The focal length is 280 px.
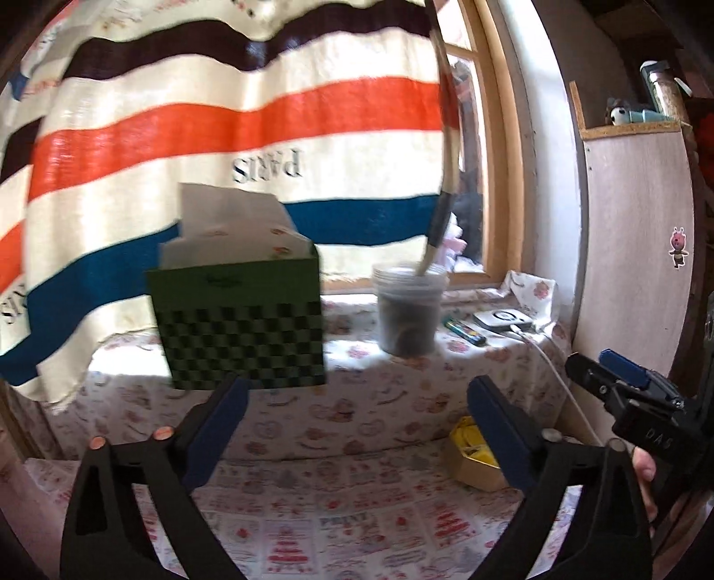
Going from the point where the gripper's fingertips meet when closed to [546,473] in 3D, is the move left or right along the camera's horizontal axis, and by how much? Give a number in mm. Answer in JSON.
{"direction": "right", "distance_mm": 50}

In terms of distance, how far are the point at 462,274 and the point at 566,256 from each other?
0.674ft

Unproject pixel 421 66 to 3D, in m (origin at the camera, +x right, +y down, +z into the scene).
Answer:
(0.073, -0.259, 0.219)

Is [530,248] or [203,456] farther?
[530,248]

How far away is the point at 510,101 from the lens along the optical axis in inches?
14.76

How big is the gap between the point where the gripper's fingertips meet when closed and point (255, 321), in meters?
0.144

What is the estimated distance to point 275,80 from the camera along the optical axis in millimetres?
262

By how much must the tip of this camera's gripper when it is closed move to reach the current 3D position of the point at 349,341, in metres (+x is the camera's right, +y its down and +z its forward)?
(-0.008, 0.024, 0.239)

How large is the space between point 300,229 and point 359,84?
0.644ft

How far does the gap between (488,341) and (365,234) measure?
0.228 metres

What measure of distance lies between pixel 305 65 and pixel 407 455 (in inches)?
20.49

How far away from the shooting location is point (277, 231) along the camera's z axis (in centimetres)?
25.1

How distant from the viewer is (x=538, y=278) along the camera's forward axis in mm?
397

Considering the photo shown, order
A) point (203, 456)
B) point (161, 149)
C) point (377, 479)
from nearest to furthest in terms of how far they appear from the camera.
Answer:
point (203, 456), point (161, 149), point (377, 479)

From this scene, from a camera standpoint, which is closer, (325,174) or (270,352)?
(270,352)

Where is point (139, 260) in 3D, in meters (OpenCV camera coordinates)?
(-0.234, -0.041, 0.228)

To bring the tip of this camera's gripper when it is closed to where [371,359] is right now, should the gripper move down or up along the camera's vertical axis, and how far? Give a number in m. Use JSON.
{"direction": "down", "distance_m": 0.039}

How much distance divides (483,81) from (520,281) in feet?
1.383

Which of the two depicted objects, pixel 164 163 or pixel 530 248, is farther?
pixel 530 248

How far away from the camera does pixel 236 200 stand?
0.262 metres

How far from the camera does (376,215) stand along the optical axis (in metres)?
0.317

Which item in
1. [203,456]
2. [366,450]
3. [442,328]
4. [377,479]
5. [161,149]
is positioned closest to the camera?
[203,456]

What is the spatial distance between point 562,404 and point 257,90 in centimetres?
71.0

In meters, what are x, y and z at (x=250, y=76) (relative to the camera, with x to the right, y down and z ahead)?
(-0.153, -0.321, 0.278)

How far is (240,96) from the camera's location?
0.286 metres

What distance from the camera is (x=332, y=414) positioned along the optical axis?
314mm

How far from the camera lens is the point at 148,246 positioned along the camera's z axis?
0.750 ft
